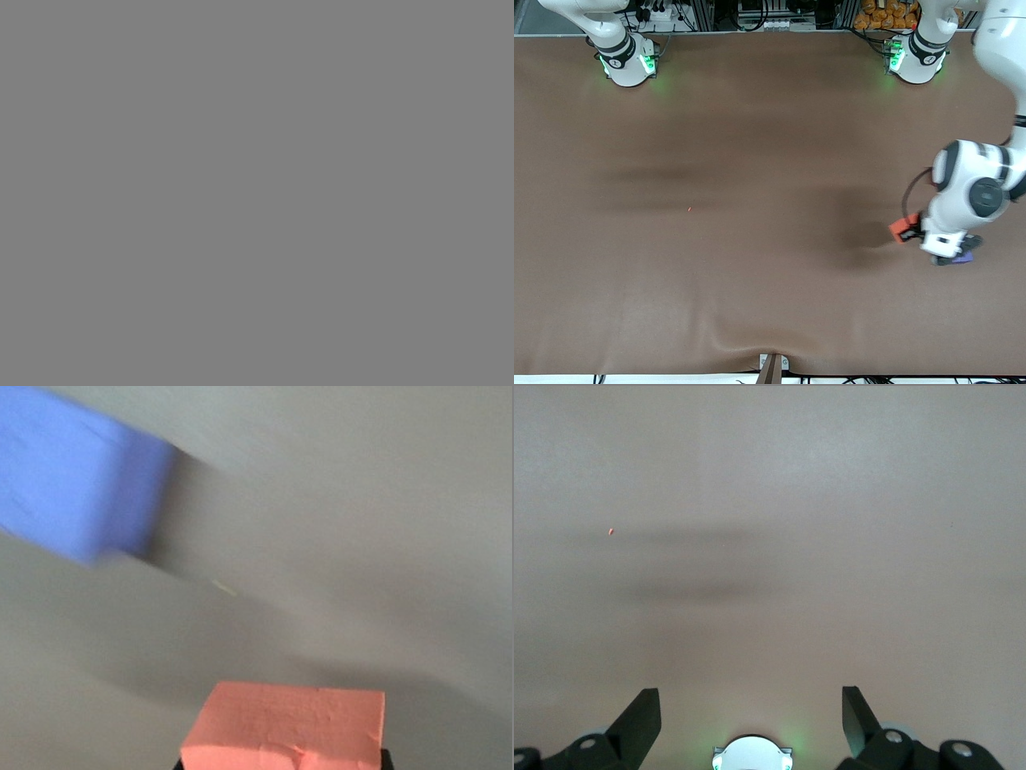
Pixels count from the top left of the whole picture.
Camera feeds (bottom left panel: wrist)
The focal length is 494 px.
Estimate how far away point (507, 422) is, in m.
0.233
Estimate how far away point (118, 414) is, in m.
0.241
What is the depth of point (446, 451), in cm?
23.8
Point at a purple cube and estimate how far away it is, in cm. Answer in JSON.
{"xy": [46, 468], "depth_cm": 19.3}
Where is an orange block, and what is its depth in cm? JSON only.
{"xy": [283, 733], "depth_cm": 14.9}
